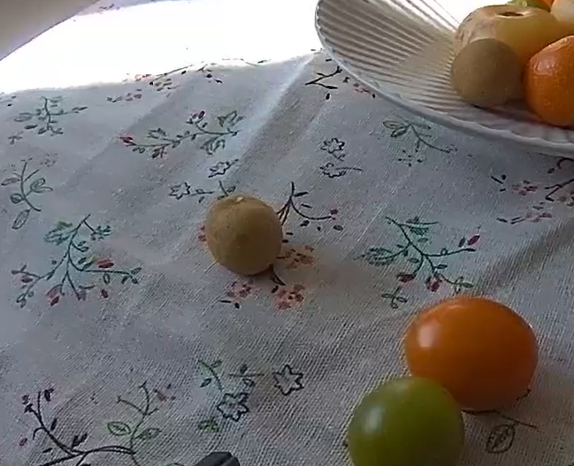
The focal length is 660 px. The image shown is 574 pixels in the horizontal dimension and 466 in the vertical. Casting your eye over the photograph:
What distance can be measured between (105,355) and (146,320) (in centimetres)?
1.7

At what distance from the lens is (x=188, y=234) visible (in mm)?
236

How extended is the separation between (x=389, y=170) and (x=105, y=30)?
222 mm

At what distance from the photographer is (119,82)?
0.325m

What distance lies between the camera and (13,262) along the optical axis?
239mm

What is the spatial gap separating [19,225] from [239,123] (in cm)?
10.1

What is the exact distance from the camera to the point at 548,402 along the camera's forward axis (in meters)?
0.165

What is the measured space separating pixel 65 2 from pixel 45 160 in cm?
126.3

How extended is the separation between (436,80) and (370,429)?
0.161 metres

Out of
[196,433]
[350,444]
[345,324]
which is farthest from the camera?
[345,324]

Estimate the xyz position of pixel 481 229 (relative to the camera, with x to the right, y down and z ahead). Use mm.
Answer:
(66, -2, 220)

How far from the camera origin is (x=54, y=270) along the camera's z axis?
23.1cm

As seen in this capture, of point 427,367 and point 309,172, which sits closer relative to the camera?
point 427,367

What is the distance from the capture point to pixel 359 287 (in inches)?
8.18

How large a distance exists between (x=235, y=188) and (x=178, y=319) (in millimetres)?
64

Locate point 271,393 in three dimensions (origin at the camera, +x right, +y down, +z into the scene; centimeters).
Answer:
(-0.5, 4.5, 18.4)

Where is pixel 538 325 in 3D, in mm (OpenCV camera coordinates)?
(75, 27, 186)

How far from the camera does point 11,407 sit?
0.189 metres

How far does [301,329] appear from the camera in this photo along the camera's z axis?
19.7 centimetres

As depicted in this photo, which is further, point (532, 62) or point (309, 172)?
point (309, 172)

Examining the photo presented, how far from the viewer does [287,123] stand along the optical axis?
0.272m

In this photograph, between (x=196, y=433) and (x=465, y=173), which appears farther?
(x=465, y=173)

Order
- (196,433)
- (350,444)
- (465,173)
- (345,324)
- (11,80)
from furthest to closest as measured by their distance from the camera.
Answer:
(11,80) > (465,173) > (345,324) > (196,433) > (350,444)
